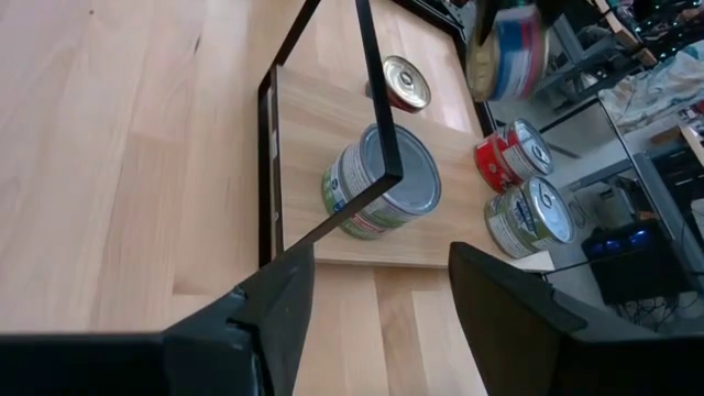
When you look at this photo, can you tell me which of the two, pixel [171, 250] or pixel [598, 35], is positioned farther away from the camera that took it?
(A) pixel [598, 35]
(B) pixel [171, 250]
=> A
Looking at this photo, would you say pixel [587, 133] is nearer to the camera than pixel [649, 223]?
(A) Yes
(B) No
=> B
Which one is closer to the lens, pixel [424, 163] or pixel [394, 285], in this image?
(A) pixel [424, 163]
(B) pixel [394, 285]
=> A
